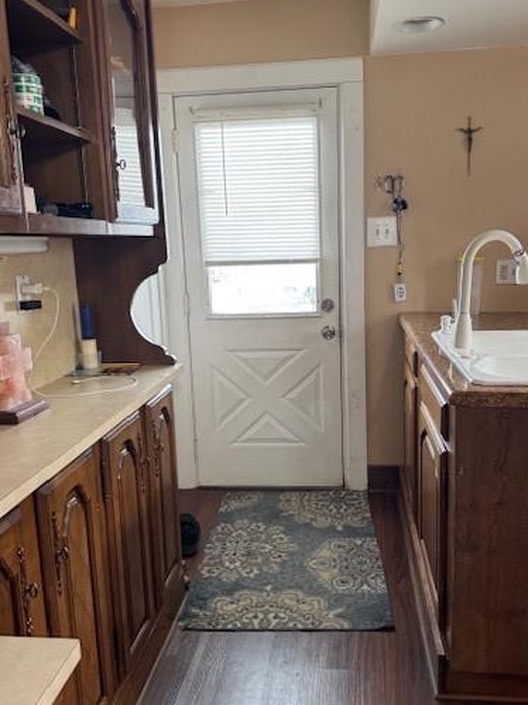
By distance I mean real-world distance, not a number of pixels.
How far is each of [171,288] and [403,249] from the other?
122cm

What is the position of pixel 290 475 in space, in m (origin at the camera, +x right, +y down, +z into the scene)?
(0.14, 0.67, 3.48)

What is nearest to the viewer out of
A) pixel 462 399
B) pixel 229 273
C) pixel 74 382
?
pixel 462 399

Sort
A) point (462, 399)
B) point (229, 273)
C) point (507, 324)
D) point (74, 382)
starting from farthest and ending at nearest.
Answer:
point (229, 273) > point (507, 324) > point (74, 382) > point (462, 399)

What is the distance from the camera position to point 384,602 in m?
2.37

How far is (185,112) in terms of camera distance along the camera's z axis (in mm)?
3200

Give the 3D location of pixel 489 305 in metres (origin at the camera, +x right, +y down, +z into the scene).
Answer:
(1.14, -0.23, 3.18)

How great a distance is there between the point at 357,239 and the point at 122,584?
2073 millimetres

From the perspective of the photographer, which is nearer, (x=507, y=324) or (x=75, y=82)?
(x=75, y=82)

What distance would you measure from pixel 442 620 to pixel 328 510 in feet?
4.35

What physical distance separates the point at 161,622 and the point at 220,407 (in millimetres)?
1497

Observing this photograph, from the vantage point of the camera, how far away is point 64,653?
81cm

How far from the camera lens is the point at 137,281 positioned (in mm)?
2246

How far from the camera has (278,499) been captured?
11.0 ft

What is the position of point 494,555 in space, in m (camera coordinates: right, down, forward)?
(0.64, 0.56, 1.74)

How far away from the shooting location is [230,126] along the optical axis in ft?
10.4

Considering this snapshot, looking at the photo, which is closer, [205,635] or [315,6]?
[205,635]

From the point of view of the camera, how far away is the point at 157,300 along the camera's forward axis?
3.30 m

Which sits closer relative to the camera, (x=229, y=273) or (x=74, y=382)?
(x=74, y=382)

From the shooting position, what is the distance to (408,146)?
10.2 ft

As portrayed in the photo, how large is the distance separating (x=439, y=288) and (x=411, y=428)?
2.71ft

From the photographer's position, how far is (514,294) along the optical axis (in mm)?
3167

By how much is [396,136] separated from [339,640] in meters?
2.29
